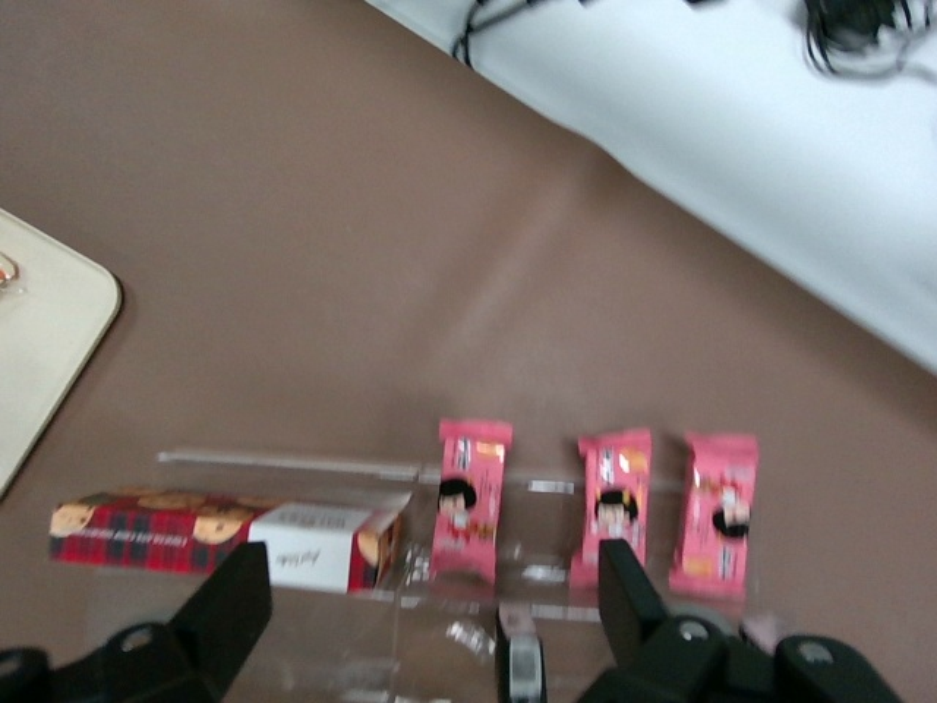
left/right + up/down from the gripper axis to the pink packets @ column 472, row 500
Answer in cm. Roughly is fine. right: 1 / down: 10
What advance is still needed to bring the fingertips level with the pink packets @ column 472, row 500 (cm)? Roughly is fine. 27
